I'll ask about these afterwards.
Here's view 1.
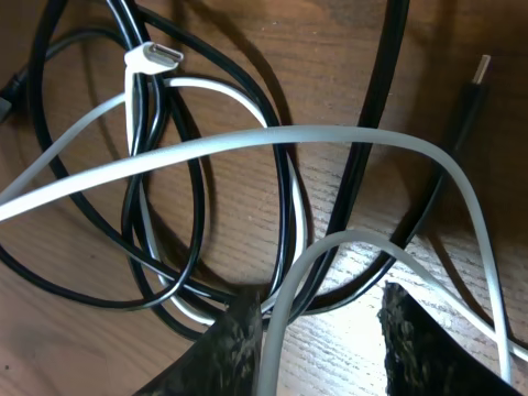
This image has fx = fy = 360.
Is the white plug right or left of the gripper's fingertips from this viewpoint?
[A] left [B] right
A

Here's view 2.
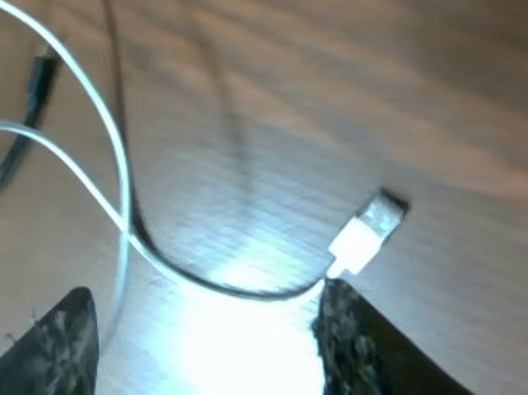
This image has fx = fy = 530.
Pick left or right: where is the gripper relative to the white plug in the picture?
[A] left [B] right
A

